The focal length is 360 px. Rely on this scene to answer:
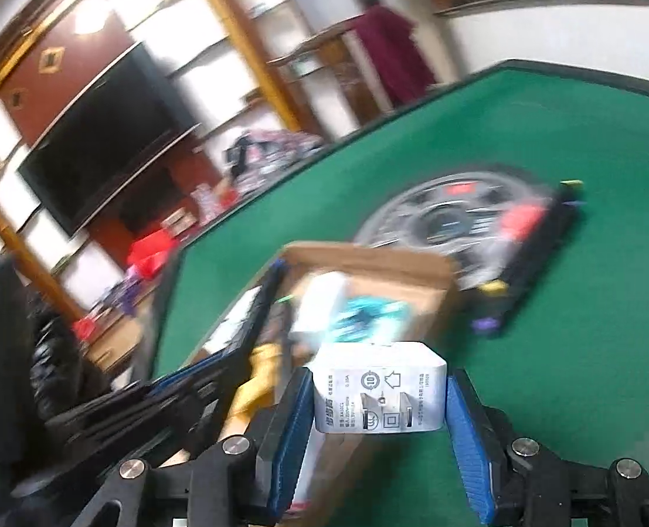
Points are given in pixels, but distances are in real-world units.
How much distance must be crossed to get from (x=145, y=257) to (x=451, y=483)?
2378 mm

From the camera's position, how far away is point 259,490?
0.062 meters

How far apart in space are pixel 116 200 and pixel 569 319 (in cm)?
249.9

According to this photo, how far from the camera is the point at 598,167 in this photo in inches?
10.92

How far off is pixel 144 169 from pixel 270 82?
3.116ft

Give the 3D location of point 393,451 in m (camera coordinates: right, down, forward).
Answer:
(0.040, 0.116, 0.199)

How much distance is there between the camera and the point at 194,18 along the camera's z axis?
5.626 ft

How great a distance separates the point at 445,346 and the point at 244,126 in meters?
2.210

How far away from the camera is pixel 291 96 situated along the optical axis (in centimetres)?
204.8

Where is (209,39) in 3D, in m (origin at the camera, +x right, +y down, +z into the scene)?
(-0.743, -1.351, 1.803)

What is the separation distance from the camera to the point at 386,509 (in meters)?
0.172

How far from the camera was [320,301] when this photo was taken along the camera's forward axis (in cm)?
28.6

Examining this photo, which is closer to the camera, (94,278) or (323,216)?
(323,216)

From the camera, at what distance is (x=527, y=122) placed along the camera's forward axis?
41.5cm

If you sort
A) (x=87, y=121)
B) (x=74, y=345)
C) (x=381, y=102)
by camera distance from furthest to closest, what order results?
1. (x=87, y=121)
2. (x=381, y=102)
3. (x=74, y=345)

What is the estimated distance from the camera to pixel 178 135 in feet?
6.458

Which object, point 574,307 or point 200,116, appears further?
point 200,116

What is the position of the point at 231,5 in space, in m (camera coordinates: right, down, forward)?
(-0.600, -1.495, 1.654)

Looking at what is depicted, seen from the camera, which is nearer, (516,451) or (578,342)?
(516,451)

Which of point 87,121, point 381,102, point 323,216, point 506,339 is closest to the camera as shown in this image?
point 506,339

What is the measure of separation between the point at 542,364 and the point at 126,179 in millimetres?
2374

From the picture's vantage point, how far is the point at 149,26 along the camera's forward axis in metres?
1.668

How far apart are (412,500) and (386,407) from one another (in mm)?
120
